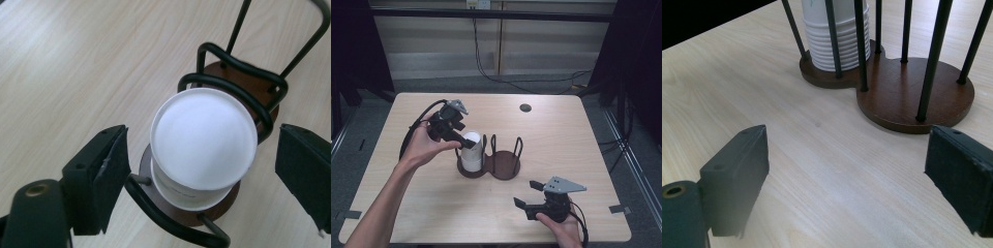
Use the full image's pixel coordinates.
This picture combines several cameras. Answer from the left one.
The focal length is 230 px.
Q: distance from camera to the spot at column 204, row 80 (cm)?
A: About 14.1 cm from the camera.
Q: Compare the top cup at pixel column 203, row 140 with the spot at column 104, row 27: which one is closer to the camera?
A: the top cup at pixel column 203, row 140
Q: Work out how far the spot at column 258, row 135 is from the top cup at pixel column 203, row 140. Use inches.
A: Roughly 2.1 in.
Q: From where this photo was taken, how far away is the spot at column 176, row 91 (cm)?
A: The spot at column 176, row 91 sits about 28.0 cm away.
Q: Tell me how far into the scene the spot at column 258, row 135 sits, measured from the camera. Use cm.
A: The spot at column 258, row 135 sits about 14.8 cm away.
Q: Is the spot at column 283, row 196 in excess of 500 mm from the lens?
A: No
